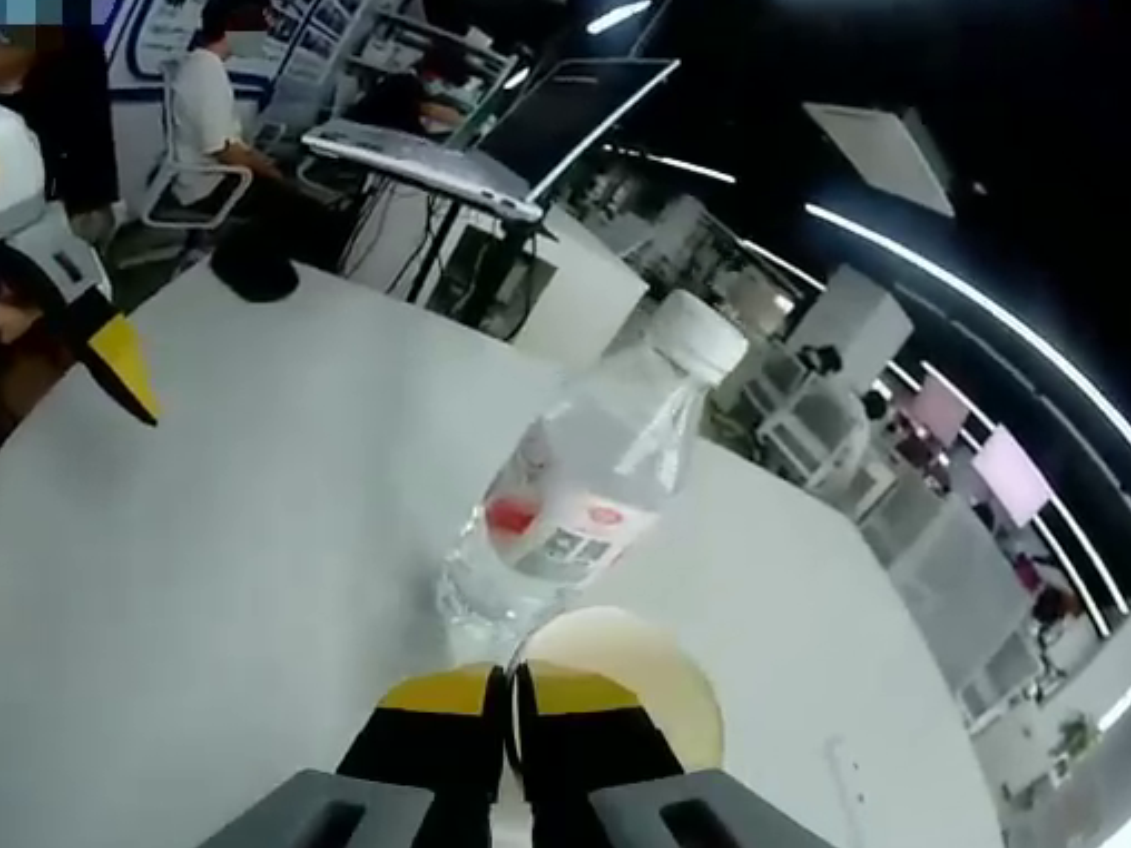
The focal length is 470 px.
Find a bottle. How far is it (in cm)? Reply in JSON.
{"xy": [595, 468], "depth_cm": 15.3}
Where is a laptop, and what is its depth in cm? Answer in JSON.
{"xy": [499, 176], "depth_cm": 49.2}
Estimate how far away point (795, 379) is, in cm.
274.0
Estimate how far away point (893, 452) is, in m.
2.604
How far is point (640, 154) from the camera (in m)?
4.200
